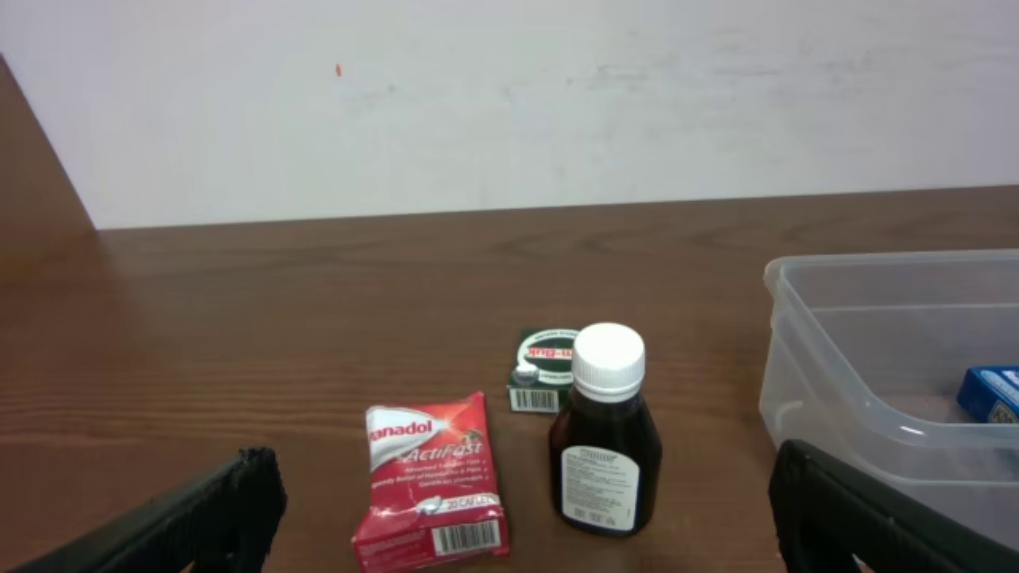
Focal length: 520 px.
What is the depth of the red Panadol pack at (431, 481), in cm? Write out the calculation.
True size ≈ 5.9 cm
Opposite edges: (371, 490), (494, 473)
Size in pixels = √((494 - 371)² + (490 - 473)²) = 124 px
Depth = focal length · true size / size in pixels = 520 · 5.9 / 124 = 24.7 cm
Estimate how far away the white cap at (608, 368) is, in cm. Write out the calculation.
True size ≈ 3.3 cm
Opposite edges: (608, 323), (608, 401)
Size in pixels = 401 - 323 = 78 px
Depth = focal length · true size / size in pixels = 520 · 3.3 / 78 = 22.0 cm
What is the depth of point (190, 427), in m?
0.34
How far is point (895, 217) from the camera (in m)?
0.54
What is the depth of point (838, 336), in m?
0.31
